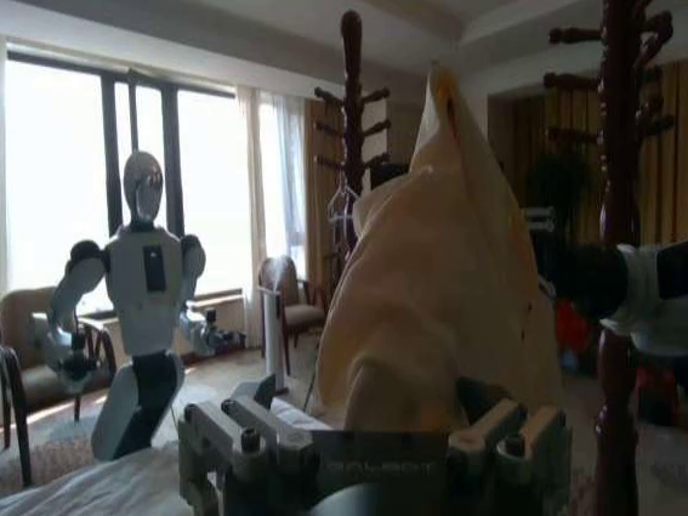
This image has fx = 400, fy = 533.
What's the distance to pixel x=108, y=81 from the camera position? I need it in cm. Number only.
401.5
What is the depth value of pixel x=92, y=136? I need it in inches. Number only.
154.7
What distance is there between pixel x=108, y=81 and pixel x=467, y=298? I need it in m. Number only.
4.720
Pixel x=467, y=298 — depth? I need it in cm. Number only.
23.0
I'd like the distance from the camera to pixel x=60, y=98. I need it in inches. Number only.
146.8
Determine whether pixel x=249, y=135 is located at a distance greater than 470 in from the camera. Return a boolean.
false
